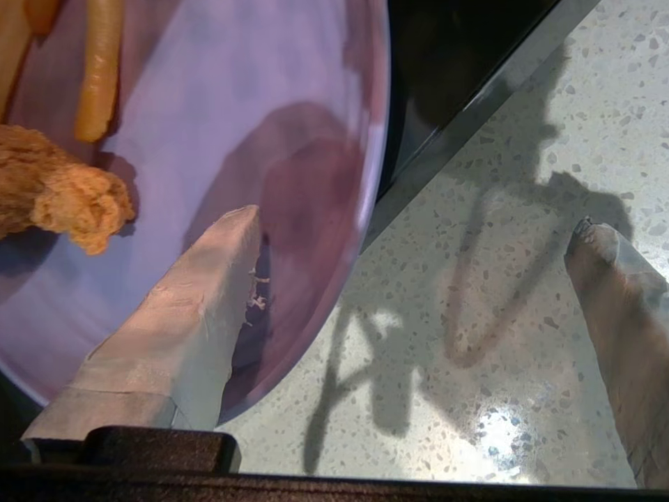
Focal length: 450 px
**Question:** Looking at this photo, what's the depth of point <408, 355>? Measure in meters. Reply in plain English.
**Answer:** The range from the camera to point <408, 355> is 0.179 meters.

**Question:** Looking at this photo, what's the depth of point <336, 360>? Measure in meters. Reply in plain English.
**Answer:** The range from the camera to point <336, 360> is 0.194 meters.

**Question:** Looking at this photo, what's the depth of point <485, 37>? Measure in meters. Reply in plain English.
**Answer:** The range from the camera to point <485, 37> is 0.114 meters.

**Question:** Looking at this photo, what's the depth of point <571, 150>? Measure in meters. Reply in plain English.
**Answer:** The range from the camera to point <571, 150> is 0.141 meters.

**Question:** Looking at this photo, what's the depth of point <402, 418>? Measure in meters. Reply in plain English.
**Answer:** The range from the camera to point <402, 418> is 0.184 meters.

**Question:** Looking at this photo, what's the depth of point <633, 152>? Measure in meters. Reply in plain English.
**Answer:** The range from the camera to point <633, 152> is 0.133 meters.

